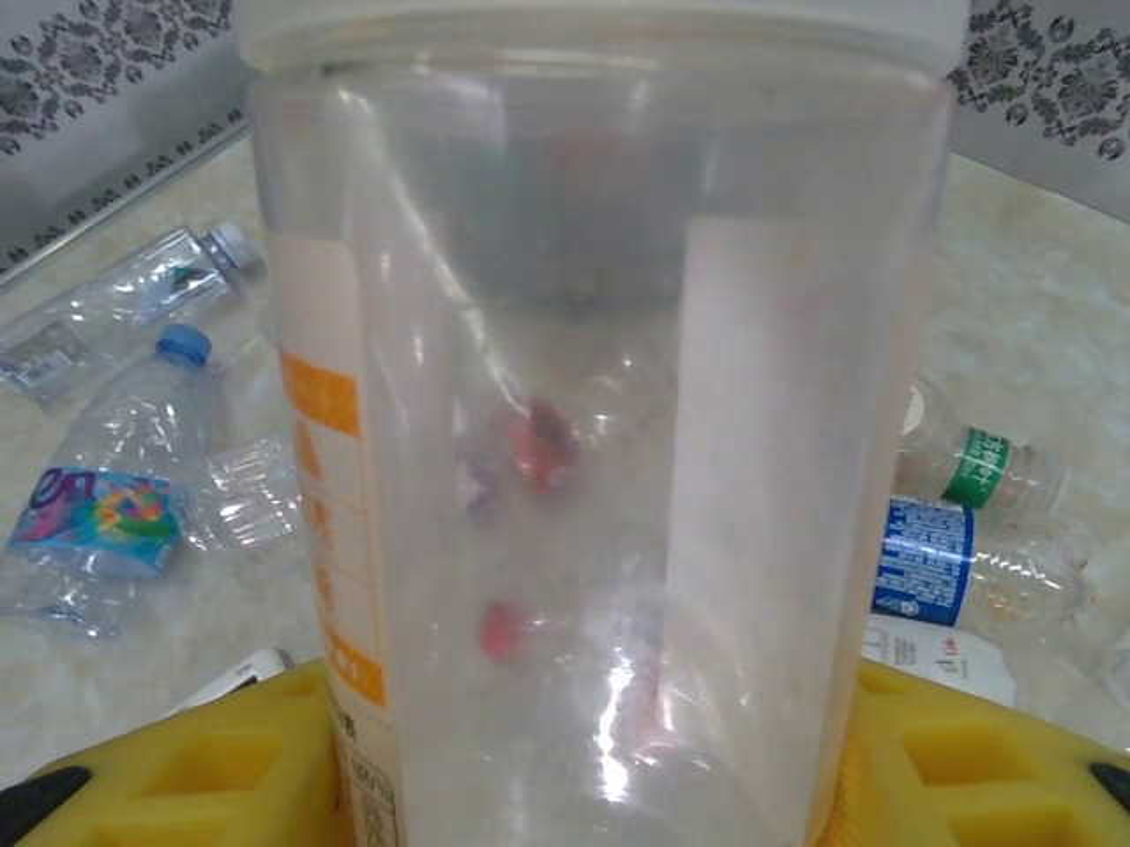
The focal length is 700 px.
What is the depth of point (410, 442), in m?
0.060
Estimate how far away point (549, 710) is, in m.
0.065
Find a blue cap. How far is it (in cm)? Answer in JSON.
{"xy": [182, 344], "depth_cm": 45.0}
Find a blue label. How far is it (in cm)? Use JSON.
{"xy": [927, 542], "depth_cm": 30.7}
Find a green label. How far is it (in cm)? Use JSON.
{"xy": [979, 475], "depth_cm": 33.4}
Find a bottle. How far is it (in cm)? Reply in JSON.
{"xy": [96, 530], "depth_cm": 36.8}
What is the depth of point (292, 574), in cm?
39.7
